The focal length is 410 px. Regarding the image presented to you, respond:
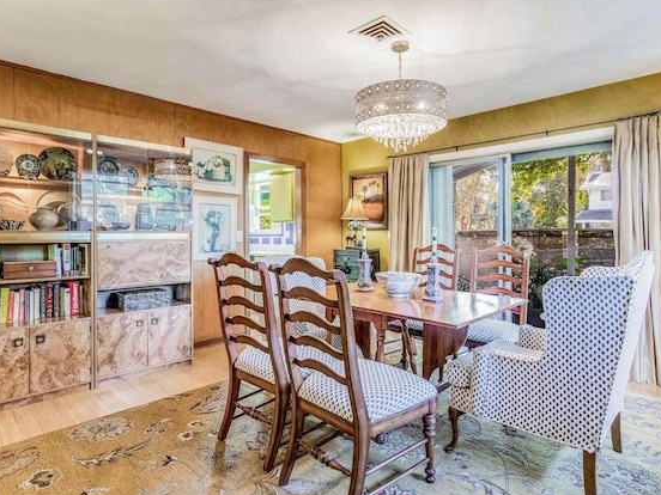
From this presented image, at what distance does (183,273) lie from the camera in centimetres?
362

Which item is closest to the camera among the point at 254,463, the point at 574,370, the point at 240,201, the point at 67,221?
the point at 574,370

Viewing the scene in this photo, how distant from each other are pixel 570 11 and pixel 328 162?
3.49 m

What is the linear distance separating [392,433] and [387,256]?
117 inches

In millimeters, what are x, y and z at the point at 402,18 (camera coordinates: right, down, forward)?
(421, -1326, 2346)

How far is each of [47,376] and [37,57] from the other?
2.25m

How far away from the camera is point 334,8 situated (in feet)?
7.39

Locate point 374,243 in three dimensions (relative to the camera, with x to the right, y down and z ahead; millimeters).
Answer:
(574, -55, 5300)

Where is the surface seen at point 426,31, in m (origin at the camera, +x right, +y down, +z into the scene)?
(0.60, -1.33, 2.49)

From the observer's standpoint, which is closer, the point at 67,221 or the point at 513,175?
the point at 67,221

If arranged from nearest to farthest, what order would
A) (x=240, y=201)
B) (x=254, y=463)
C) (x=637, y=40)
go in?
(x=254, y=463), (x=637, y=40), (x=240, y=201)

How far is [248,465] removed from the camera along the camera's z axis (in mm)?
2049

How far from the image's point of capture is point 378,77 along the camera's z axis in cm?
325

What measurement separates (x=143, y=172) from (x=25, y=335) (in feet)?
4.94

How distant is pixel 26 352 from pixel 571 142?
4.69 metres

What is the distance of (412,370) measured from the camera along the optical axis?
2.88 meters

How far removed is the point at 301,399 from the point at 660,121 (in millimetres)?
3380

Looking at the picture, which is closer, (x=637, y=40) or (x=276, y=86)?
(x=637, y=40)

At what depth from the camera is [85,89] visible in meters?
3.42

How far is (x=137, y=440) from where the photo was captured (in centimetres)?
233

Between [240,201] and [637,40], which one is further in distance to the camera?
[240,201]

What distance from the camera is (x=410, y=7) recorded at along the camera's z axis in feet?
7.31

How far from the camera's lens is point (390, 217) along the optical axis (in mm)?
4893
